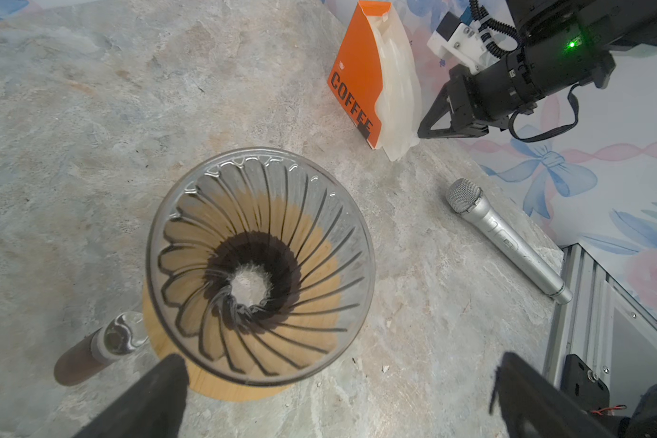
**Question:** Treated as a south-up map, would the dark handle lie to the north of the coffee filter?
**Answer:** Yes.

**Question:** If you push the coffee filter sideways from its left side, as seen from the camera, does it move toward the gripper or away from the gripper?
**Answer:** Away from the gripper.

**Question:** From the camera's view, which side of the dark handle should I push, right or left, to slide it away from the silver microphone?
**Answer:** Right.

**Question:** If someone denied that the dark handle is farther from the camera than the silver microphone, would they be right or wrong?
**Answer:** Right.

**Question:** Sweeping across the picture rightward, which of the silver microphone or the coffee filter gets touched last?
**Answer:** The silver microphone.

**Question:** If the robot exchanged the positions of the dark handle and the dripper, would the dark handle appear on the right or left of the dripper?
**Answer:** Right.

